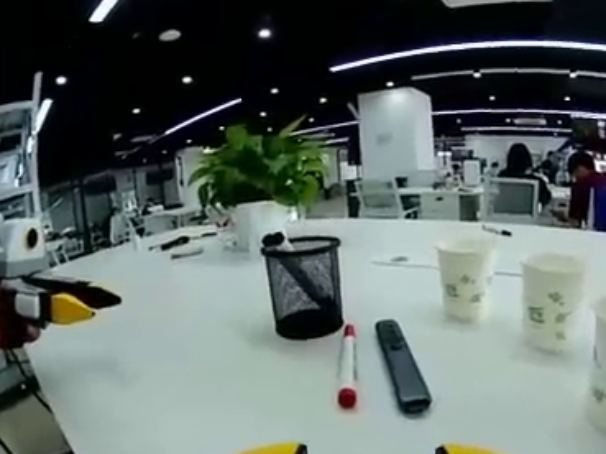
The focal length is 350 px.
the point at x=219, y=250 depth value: 99.4 cm
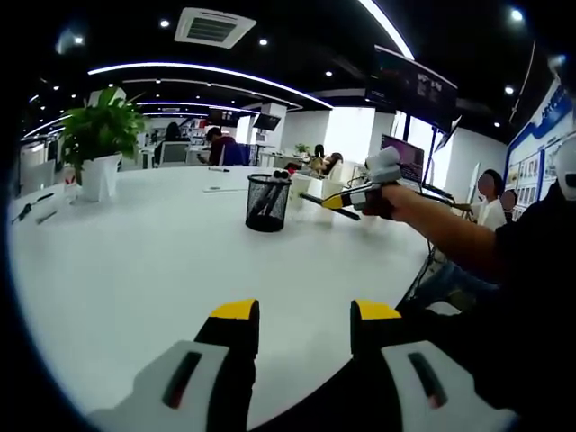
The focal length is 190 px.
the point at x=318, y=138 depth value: 559.7 cm
